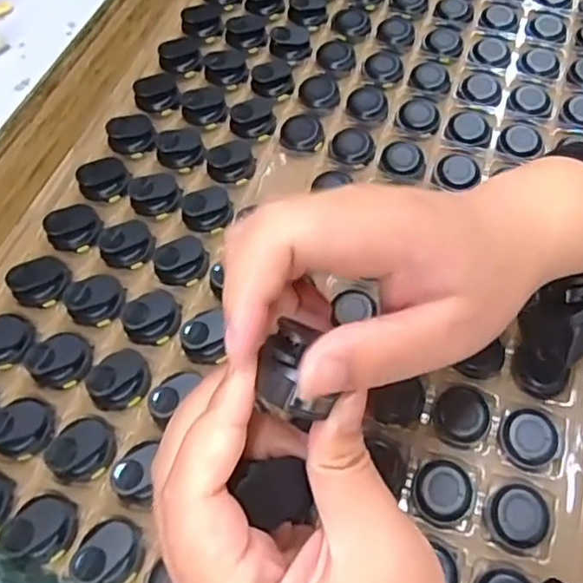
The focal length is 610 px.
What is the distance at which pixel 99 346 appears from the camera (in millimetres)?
367

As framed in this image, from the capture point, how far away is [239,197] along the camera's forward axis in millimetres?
401

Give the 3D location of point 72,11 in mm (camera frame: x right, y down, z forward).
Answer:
(-144, -187, 400)

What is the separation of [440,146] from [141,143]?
0.661ft

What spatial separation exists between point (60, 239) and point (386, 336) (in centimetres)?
26.7

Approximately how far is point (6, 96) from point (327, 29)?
226mm

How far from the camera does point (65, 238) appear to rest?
1.291 feet

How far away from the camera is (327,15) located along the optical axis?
45.6 cm

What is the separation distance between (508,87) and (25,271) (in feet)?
1.095

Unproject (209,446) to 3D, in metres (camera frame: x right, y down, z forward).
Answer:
(-0.022, 0.042, 0.190)

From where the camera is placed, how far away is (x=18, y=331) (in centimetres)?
37.0

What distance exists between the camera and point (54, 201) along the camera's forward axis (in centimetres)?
40.8

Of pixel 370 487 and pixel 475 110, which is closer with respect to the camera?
pixel 370 487

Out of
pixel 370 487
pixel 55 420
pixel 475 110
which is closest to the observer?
pixel 370 487

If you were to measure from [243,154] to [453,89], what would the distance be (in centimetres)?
15.5

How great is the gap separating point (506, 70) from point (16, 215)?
34.4 centimetres

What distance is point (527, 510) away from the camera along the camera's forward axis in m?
0.309

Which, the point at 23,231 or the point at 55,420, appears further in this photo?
the point at 23,231

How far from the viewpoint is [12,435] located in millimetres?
344

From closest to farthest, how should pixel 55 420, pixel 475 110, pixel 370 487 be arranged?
pixel 370 487
pixel 55 420
pixel 475 110

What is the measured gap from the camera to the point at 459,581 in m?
0.309

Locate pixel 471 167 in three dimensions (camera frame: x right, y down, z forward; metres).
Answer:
(0.118, -0.083, 0.383)
